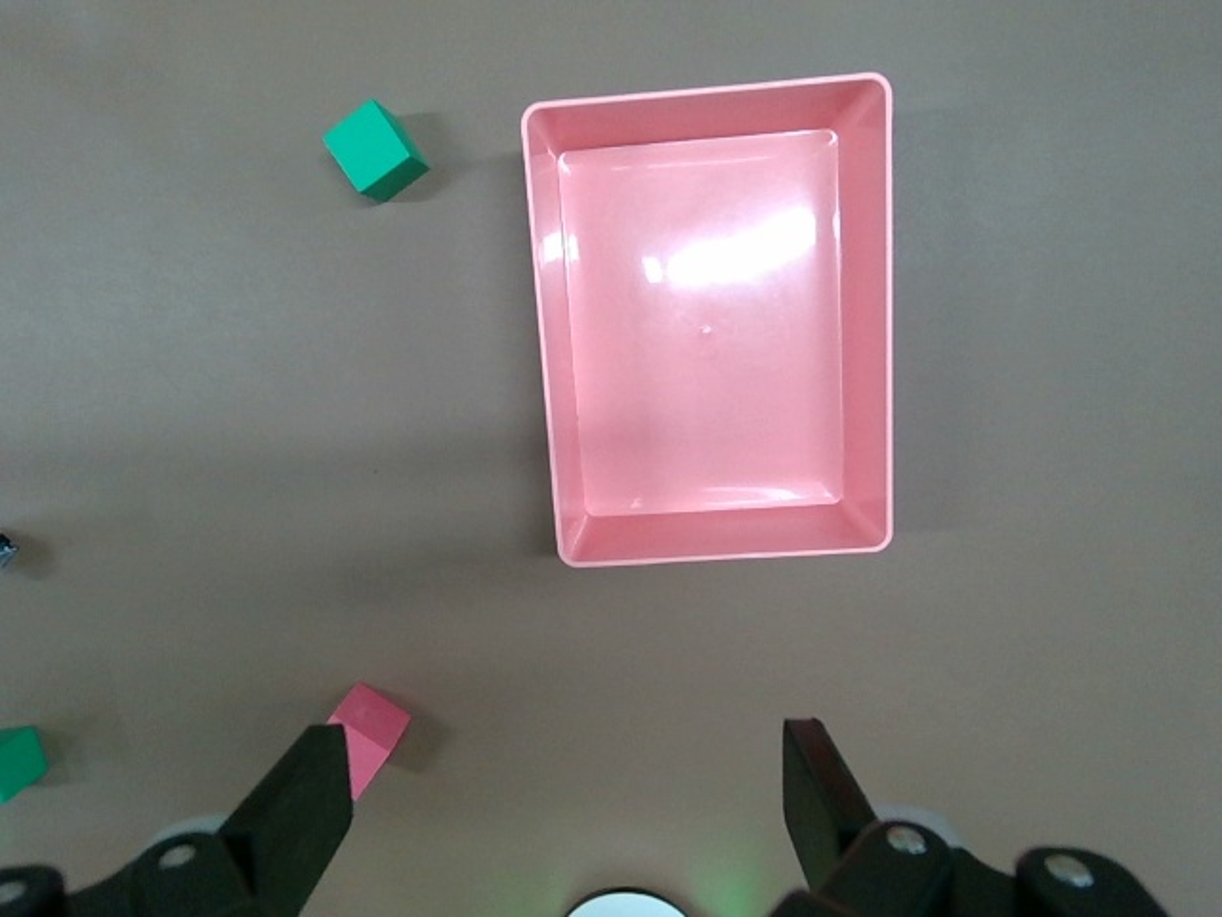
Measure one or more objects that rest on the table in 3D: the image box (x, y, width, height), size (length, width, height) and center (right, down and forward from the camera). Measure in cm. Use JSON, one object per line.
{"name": "green cube", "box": [325, 99, 105, 104], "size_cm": [5.3, 5.2, 5.4], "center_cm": [-17.3, -23.2, 56.3]}
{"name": "pink plastic tray", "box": [523, 75, 369, 490], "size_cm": [32.7, 24.7, 8.3], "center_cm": [7.5, -9.5, 56.0]}

